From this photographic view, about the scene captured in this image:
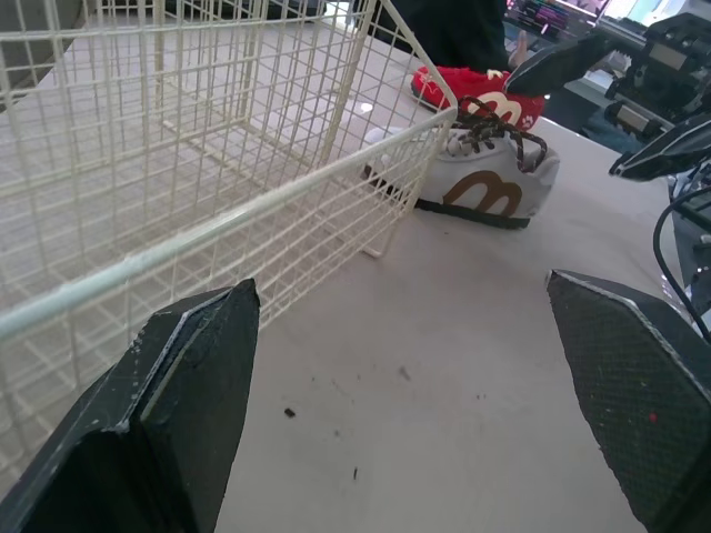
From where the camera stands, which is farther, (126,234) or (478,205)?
(478,205)

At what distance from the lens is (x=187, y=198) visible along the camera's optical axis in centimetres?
28.9

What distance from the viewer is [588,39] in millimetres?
256

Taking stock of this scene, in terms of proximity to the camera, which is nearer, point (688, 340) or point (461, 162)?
point (688, 340)

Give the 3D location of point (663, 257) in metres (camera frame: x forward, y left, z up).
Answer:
(0.417, -0.291, 0.008)

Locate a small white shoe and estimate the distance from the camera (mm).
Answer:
(478,189), 357 mm

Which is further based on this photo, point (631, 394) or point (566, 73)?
point (566, 73)

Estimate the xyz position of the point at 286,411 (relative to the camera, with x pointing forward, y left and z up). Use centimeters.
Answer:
(19.6, 3.3, -6.5)

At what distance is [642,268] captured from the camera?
0.391 m

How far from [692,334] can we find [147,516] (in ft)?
0.273

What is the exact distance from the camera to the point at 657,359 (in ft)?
0.213

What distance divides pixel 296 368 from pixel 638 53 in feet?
0.858

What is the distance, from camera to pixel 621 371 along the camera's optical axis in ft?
0.240

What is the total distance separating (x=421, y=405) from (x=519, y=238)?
21.1cm

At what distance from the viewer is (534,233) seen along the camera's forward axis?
1.267ft

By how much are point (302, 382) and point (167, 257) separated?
112 mm

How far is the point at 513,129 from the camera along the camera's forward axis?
13.75 inches

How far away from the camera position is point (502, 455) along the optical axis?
20.6 cm
